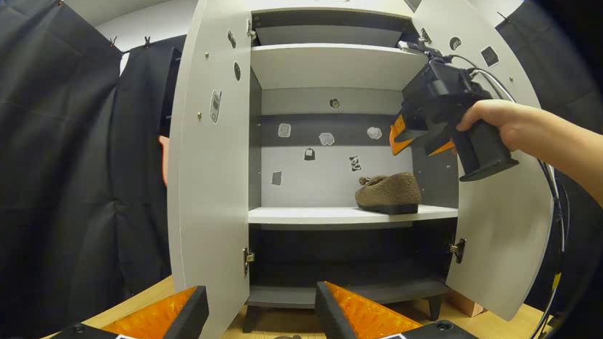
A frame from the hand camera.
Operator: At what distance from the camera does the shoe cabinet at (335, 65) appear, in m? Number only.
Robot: 0.647
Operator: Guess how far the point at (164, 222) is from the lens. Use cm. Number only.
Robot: 89.4
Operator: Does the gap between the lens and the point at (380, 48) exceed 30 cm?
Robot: Yes.
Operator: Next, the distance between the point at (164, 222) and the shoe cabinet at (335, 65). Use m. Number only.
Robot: 0.990
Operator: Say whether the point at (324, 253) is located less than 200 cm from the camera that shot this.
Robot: Yes.
